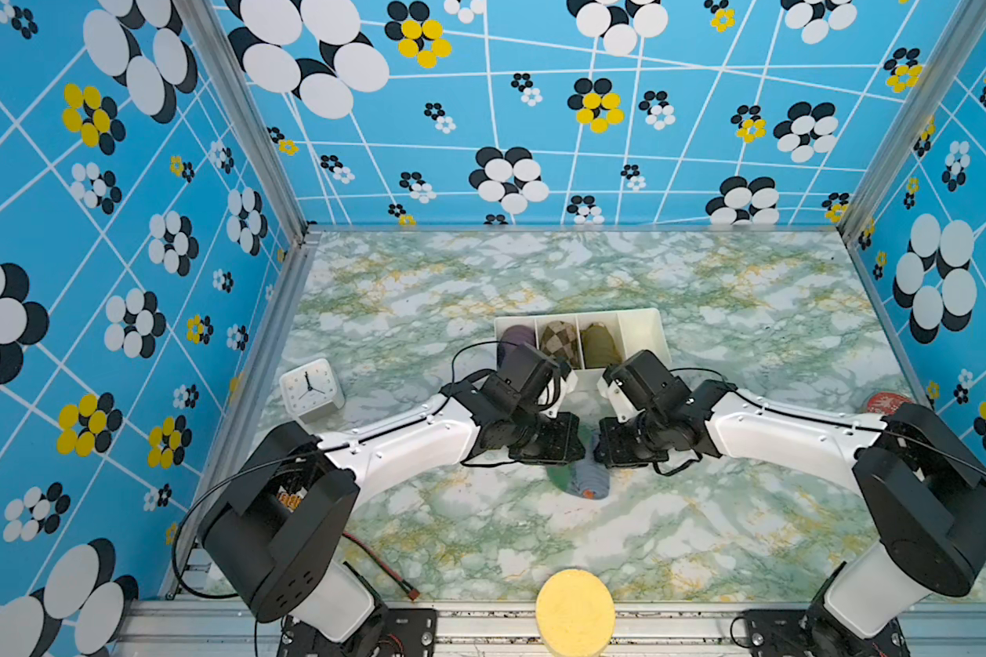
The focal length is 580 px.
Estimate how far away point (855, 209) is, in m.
1.200
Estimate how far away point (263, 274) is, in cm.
115.2
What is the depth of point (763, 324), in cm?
107.0
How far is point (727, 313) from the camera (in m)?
1.088
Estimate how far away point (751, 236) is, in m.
1.215
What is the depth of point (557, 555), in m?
0.823
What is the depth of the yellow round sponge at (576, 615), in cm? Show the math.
Opposite edges: (536, 615), (615, 615)
Physical span ≈ 10.2 cm
Span in the image = 615 - 536 = 79 px
Depth = focal length · physical span / span in the image = 580 · 10.2 / 79 = 74.9 cm
